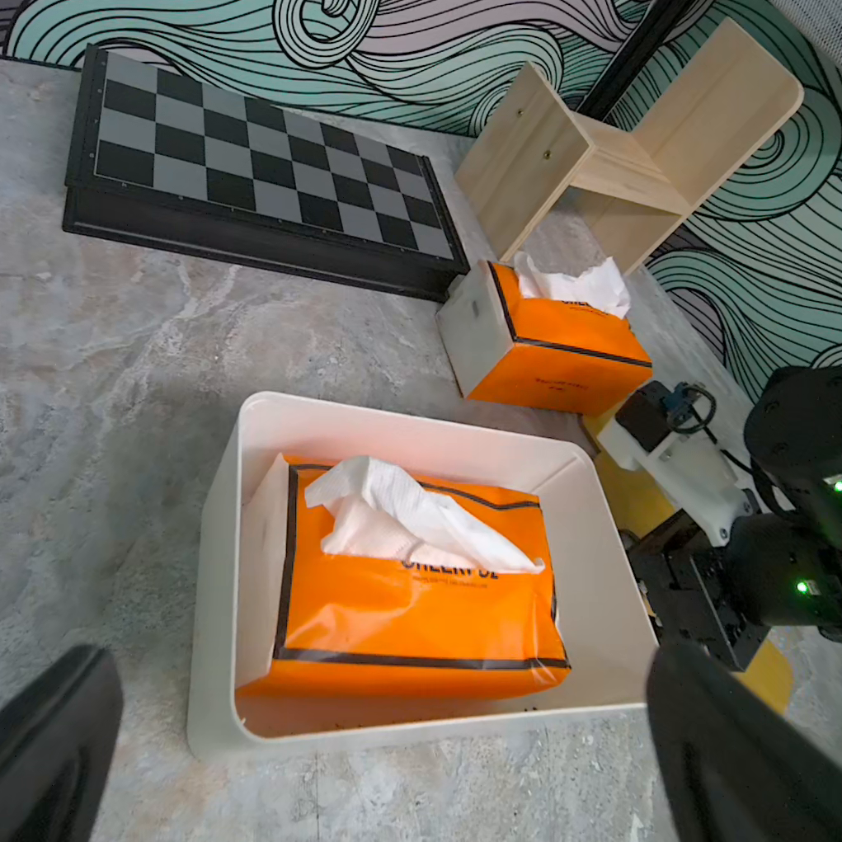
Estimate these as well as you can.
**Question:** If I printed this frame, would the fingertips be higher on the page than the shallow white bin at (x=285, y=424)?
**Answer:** No.

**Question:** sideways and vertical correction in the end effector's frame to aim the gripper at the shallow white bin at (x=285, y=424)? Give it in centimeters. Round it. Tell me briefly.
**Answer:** You'd move 5 cm to the left and 6 cm down.

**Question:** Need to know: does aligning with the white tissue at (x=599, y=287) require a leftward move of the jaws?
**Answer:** No

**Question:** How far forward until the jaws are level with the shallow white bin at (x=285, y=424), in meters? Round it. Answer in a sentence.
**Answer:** Ignoring sideways offset, the shallow white bin at (x=285, y=424) is ahead of the fingertips along the gripper's axis by 0.16 m.

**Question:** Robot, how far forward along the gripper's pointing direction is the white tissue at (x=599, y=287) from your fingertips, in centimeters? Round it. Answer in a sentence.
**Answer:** Depth-wise, along the approach, the white tissue at (x=599, y=287) lies in front of the fingers by 37 cm.

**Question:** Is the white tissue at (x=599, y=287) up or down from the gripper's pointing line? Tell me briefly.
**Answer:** Move down.

